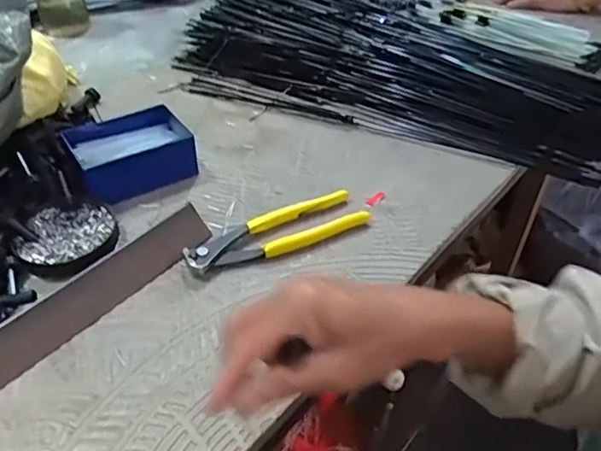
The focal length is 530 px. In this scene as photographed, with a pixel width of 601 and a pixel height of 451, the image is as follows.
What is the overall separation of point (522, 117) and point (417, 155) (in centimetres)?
12.6

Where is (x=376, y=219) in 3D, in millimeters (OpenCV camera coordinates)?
(71, -5, 493)

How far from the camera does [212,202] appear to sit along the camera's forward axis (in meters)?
0.51

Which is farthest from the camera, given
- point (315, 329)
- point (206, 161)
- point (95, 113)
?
point (95, 113)

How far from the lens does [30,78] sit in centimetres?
52.2

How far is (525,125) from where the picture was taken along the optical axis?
22.82 inches

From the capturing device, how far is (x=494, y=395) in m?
0.32

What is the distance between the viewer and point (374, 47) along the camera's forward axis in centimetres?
70.5

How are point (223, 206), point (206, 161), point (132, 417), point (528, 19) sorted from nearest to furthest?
1. point (132, 417)
2. point (223, 206)
3. point (206, 161)
4. point (528, 19)

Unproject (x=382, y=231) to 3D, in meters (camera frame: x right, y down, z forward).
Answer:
(0.075, 0.005, 0.480)

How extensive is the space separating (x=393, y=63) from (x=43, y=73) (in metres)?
0.41

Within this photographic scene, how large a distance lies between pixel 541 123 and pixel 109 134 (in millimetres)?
460

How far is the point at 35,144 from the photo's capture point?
0.50 meters

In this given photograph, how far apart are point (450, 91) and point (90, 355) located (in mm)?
490

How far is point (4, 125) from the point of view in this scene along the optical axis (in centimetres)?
45.7

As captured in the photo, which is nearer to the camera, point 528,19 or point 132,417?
point 132,417

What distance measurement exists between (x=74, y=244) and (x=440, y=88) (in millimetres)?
448

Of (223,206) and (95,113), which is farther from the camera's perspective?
(95,113)

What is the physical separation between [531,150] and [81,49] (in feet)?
2.18

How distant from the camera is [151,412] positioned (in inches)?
13.50

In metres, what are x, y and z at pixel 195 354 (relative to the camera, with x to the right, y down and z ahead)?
(-0.075, 0.092, 0.378)

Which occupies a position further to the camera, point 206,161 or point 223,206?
point 206,161

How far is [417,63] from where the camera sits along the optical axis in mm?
671
